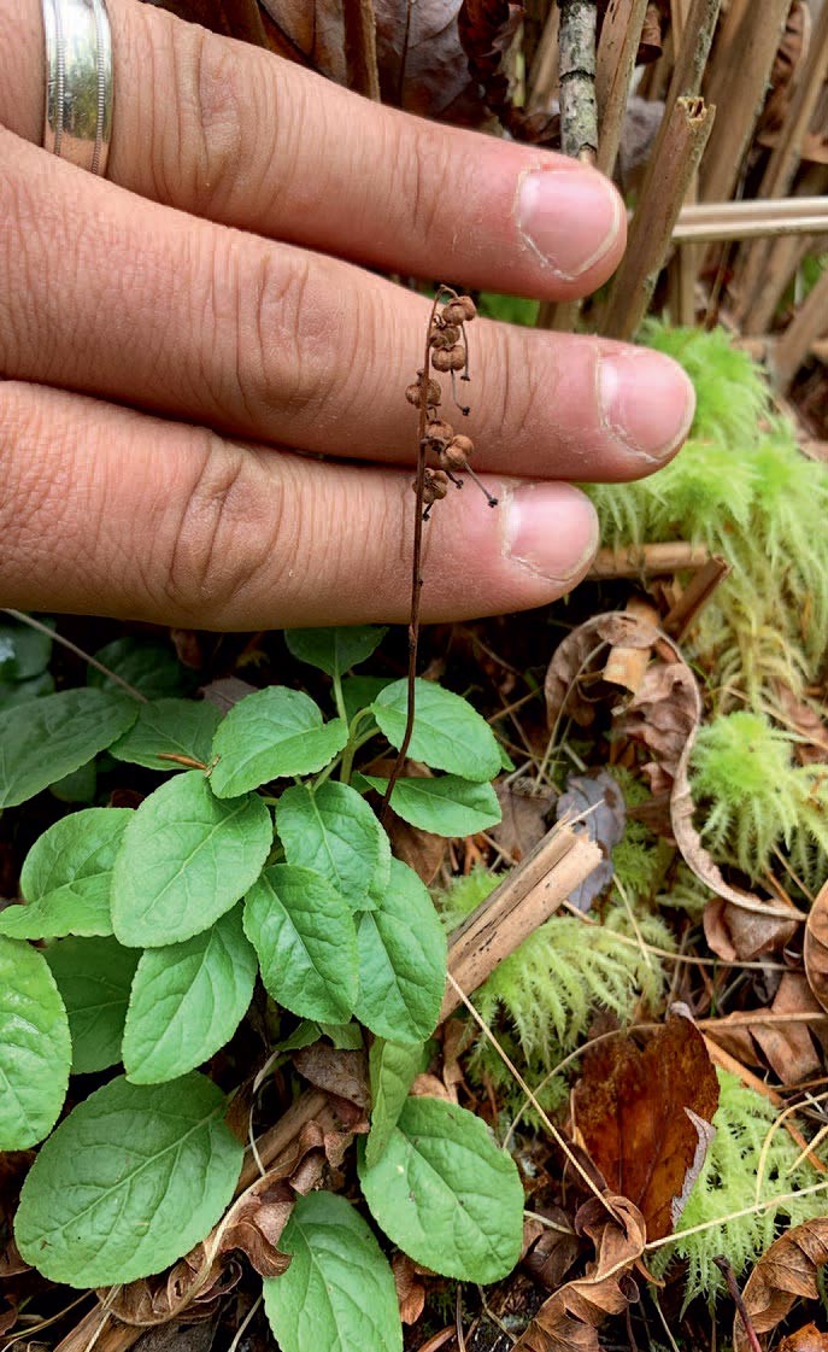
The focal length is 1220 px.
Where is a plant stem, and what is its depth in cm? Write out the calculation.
Location: (416, 562)
Endpoints: (383, 823), (440, 287)
Apparent size = sqrt((440 - 383)**2 + (823 - 287)**2) = 539 px
Physical size ~ 5.8 cm
Depth = focal length * physical size / apparent size = 1220 * 5.8 / 539 = 13.1 cm
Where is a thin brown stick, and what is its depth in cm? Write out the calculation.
Location: (657, 216)
Endpoints: (614, 335), (700, 100)
Apparent size = sqrt((700 - 614)**2 + (335 - 100)**2) = 250 px
Physical size ~ 3.5 cm
Depth = focal length * physical size / apparent size = 1220 * 3.5 / 250 = 17.1 cm
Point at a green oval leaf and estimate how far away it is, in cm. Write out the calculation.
Location: (129, 1182)
Endpoints: (31, 1263), (223, 1101)
Apparent size = sqrt((223 - 31)**2 + (1263 - 1101)**2) = 251 px
Physical size ~ 2.8 cm
Depth = focal length * physical size / apparent size = 1220 * 2.8 / 251 = 13.6 cm
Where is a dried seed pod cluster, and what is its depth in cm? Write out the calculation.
Location: (438, 427)
Endpoints: (427, 516), (448, 292)
Apparent size = sqrt((448 - 427)**2 + (516 - 292)**2) = 225 px
Physical size ~ 2.3 cm
Depth = focal length * physical size / apparent size = 1220 * 2.3 / 225 = 12.5 cm
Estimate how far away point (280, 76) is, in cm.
15.2
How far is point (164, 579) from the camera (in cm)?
14.7
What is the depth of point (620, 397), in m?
0.16
